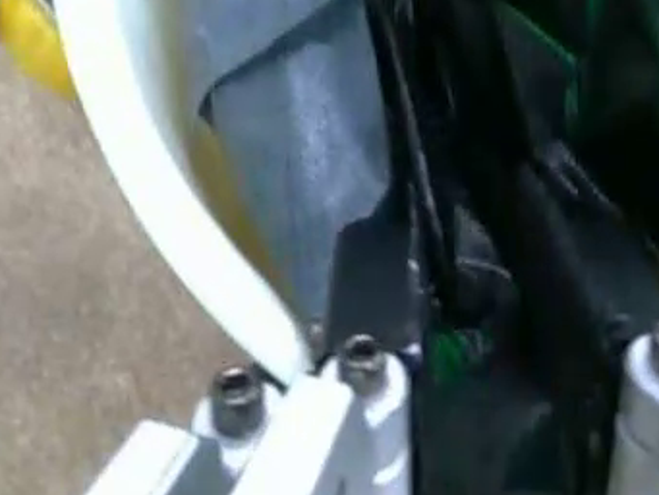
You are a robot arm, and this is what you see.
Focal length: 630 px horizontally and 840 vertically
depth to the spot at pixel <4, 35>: 0.574 m.
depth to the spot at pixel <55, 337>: 0.495 m.
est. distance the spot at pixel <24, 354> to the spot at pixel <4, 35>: 0.228 m.
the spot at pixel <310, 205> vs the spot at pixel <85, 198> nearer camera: The spot at pixel <310, 205>.
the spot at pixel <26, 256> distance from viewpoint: 0.509 m.
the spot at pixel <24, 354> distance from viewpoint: 0.476 m.
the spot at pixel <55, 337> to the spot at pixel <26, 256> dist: 0.055 m.
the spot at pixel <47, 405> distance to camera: 0.470 m.
